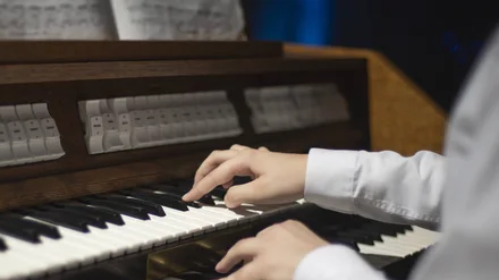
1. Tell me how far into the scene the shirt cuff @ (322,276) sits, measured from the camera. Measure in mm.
895 mm
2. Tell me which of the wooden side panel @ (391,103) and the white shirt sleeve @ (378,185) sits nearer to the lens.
The white shirt sleeve
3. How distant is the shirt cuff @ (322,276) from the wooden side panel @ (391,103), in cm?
67.6 cm
